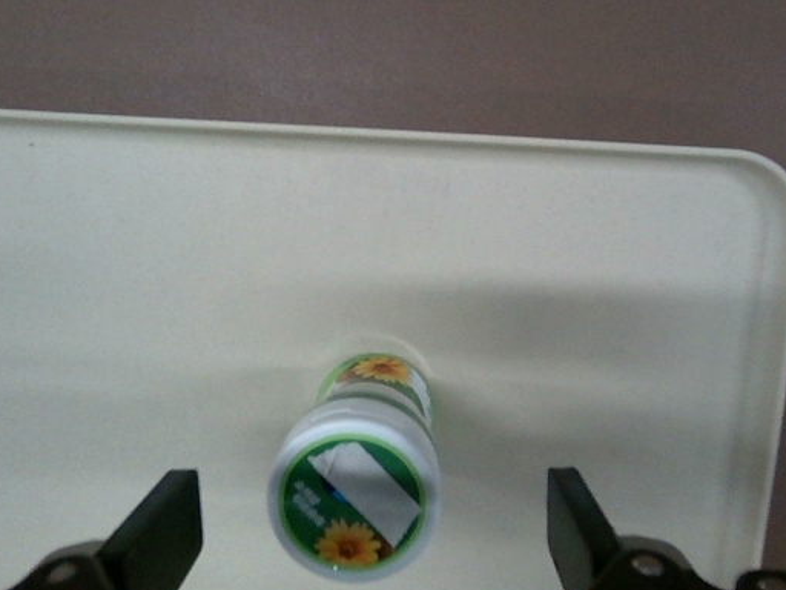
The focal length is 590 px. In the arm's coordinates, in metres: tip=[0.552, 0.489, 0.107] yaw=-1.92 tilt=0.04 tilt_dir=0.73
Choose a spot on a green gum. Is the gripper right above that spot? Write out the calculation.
Green gum: pixel (355, 492)
Where the gripper would land: (384, 437)
Gap right in the image ≈ -0.009 m
Gap up in the image ≈ -0.017 m
Image right, in the arm's axes = (cos(yaw), sin(yaw)) = (cos(-1.92), sin(-1.92)) = (-0.342, -0.940)
Image up, in the arm's axes = (-sin(yaw), cos(yaw)) = (0.940, -0.342)
Move = gap right * image right + gap up * image up = -0.009 * (-0.342, -0.940) + (-0.017) * (0.940, -0.342) = (-0.013, 0.014) m
New position = tip + move = (0.552, 0.489) + (-0.013, 0.014) = (0.539, 0.503) m
Distance to move = sqrt((-0.013)^2 + 0.014^2) = 0.019 m
Lined up (within 0.02 m)? 0.019 < 0.02, so yes
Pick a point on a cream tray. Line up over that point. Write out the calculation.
Cream tray: pixel (146, 238)
Where the gripper would land: (384, 437)
Gap right in the image ≈ -0.110 m
Gap up in the image ≈ 0.057 m
Image right, in the arm's axes = (cos(yaw), sin(yaw)) = (cos(-1.92), sin(-1.92)) = (-0.342, -0.940)
Image up, in the arm's axes = (-sin(yaw), cos(yaw)) = (0.940, -0.342)
Move = gap right * image right + gap up * image up = -0.110 * (-0.342, -0.940) + 0.057 * (0.940, -0.342) = (0.091, 0.084) m
New position = tip + move = (0.552, 0.489) + (0.091, 0.084) = (0.643, 0.573) m
Distance to move = sqrt(0.091^2 + 0.084^2) = 0.124 m
Lined up before the move (within 0.02 m)? 0.124 >= 0.02, so no
